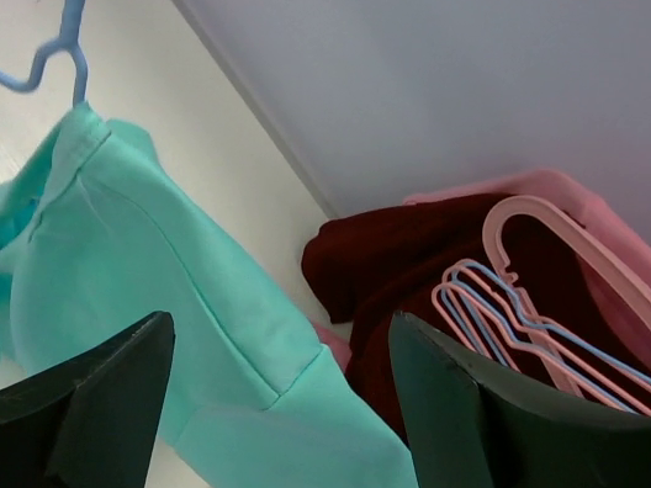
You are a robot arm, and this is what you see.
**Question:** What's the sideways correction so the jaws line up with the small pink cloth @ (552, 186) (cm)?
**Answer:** 23.9 cm to the right

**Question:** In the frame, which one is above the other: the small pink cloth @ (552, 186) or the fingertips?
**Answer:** the small pink cloth @ (552, 186)

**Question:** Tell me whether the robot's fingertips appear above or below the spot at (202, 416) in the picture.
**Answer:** above

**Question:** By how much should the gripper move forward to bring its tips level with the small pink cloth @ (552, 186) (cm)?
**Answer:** 24.2 cm

